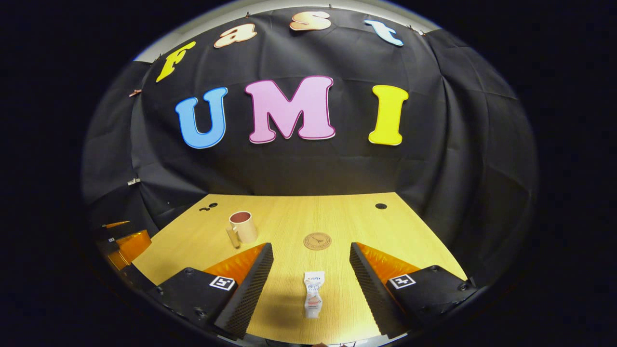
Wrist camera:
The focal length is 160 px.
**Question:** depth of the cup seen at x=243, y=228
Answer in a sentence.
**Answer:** That's 42.5 cm.

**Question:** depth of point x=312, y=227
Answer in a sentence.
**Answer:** That's 53.9 cm.

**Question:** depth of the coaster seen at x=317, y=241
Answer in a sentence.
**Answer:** That's 46.1 cm.

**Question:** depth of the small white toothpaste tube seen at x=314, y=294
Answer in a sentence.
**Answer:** That's 25.4 cm.

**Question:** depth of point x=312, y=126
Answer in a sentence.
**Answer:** That's 59.8 cm.

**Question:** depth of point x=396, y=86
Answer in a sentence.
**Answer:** That's 48.9 cm.

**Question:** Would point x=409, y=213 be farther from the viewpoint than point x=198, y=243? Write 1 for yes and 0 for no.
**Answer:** 1

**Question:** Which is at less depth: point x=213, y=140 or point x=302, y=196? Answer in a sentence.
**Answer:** The nearer one is point x=213, y=140.

